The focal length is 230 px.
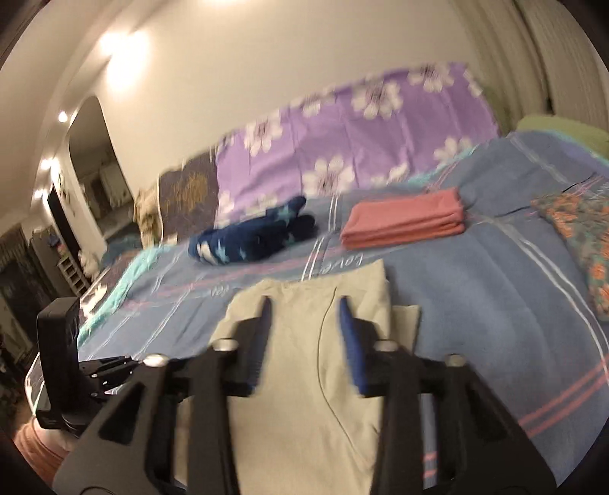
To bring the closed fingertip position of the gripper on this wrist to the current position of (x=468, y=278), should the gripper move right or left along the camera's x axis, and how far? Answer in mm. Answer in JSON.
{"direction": "right", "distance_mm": 171}

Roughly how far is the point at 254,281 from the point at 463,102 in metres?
1.104

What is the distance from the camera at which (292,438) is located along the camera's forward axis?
13.6 centimetres

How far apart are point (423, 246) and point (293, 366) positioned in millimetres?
223

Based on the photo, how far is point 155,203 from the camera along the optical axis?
1284 mm

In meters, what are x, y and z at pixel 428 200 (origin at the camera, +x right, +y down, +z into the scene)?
(0.200, -0.066, 0.341)

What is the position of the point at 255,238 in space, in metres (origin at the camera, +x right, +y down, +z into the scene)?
(-0.095, -0.006, 0.448)

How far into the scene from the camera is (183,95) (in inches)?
45.38

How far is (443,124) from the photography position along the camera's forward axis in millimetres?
786

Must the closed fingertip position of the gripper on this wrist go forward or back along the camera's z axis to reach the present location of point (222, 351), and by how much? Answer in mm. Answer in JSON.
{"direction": "back", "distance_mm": 51}

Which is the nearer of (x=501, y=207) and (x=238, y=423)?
(x=238, y=423)

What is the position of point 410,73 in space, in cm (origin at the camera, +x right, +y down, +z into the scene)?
(49.4, -78.7, 80.8)

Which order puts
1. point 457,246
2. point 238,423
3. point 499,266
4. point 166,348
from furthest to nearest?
point 166,348, point 457,246, point 499,266, point 238,423

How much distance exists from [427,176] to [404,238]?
0.505 metres

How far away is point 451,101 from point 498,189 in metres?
0.658

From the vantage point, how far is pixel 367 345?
0.082m

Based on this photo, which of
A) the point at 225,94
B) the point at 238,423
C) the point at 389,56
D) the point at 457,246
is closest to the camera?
the point at 238,423

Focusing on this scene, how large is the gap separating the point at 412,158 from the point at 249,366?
3.190ft

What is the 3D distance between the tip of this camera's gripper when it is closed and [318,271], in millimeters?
219

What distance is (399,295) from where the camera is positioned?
23.7 centimetres

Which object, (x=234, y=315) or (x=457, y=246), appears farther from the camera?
(x=234, y=315)

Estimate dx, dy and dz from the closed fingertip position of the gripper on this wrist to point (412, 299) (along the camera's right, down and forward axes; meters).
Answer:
(0.111, 0.025, 0.093)

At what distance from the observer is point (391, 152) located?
2.873ft

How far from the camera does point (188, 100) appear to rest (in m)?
1.163

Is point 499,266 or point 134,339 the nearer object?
point 499,266

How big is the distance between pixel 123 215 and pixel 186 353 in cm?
386.3

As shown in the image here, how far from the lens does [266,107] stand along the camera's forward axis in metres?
1.099
